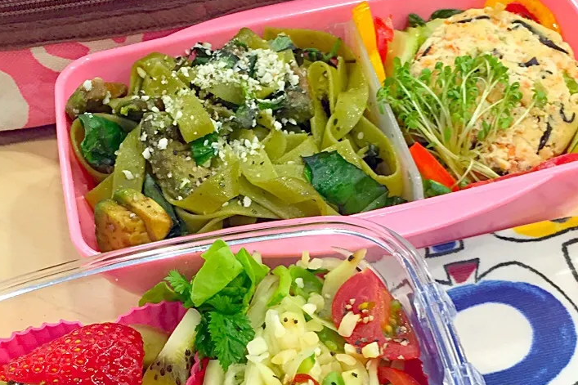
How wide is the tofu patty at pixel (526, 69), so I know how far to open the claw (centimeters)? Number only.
5.6

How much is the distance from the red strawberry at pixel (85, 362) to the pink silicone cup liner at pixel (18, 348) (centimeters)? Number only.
3.6

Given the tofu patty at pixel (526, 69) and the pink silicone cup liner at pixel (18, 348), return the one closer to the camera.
pink silicone cup liner

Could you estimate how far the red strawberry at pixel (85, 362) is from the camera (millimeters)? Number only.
291

